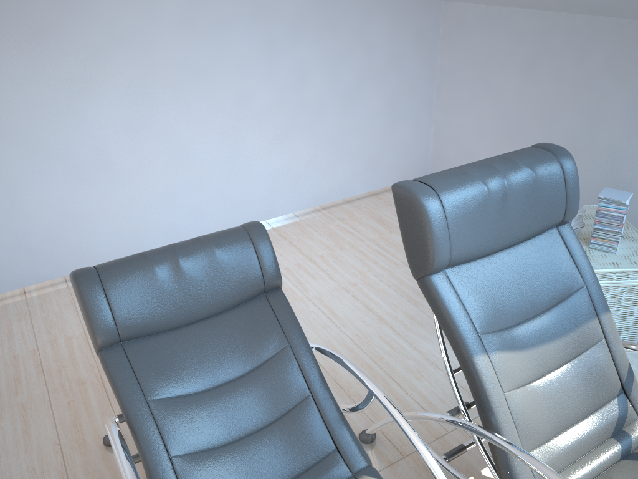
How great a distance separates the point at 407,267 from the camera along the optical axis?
12.2 feet

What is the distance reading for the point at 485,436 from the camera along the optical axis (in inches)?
66.2

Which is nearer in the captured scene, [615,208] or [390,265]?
[615,208]

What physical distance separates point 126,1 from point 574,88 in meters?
2.81

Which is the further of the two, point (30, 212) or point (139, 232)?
point (139, 232)

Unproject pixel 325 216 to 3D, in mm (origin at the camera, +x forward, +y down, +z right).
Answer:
(4430, -187, 52)

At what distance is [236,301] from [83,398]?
1.16 m

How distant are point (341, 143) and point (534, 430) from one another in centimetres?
297

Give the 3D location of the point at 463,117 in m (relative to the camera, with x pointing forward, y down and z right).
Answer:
(4.48, -0.99, 1.17)

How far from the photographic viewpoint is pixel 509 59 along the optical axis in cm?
393

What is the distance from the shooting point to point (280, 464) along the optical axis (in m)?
1.85

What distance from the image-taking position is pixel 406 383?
2.74 m

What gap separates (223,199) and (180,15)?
50.1 inches

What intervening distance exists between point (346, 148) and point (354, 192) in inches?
16.2

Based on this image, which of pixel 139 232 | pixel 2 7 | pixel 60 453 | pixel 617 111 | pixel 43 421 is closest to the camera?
pixel 60 453

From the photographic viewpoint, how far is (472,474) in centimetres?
227

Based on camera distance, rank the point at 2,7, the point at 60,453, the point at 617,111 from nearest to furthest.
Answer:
the point at 60,453 < the point at 2,7 < the point at 617,111

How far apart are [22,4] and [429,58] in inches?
116

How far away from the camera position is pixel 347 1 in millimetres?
3914

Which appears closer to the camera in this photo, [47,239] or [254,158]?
[47,239]

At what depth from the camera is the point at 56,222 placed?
3482 millimetres

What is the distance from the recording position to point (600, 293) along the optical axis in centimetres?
203

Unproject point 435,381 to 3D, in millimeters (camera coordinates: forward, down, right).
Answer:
(2752, 706, 582)
